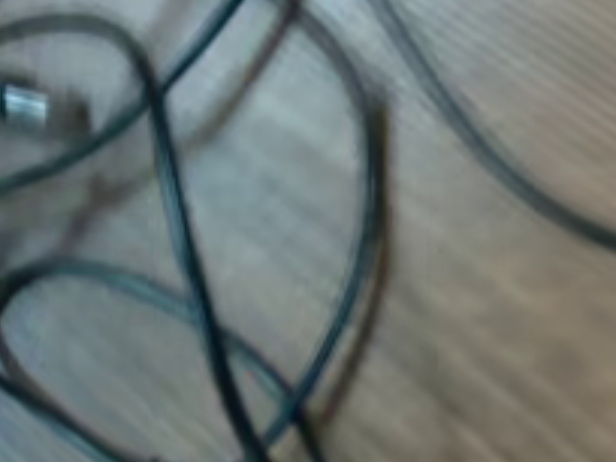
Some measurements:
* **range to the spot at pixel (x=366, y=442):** 20.4 cm
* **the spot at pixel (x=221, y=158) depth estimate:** 22.4 cm
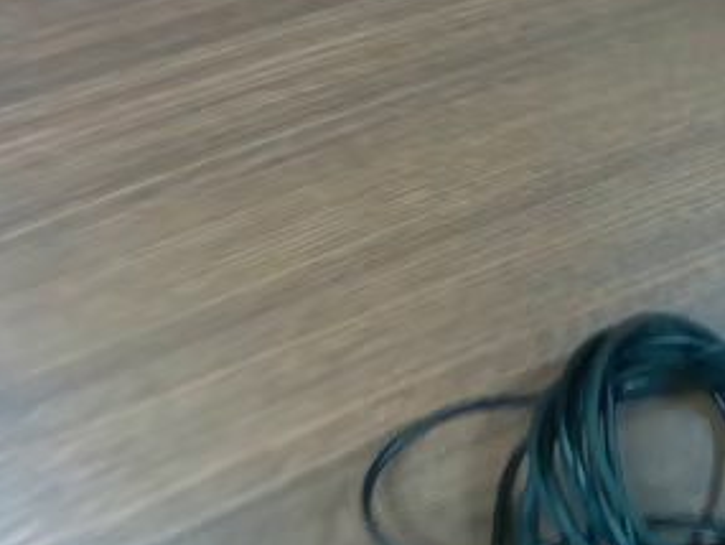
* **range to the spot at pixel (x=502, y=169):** 29.5 cm
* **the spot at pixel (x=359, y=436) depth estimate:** 25.8 cm
